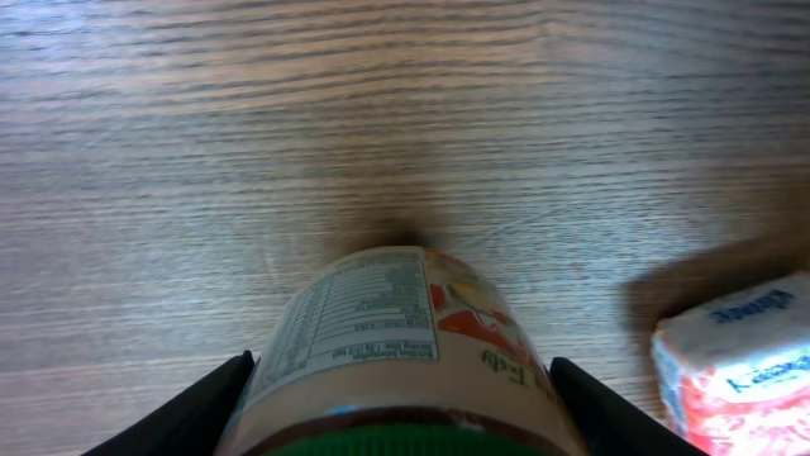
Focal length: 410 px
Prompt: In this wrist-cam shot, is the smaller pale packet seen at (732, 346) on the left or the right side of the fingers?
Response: Right.

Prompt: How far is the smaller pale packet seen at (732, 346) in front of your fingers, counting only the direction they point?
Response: 0.032 metres.

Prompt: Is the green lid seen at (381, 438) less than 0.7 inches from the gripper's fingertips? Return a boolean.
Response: False

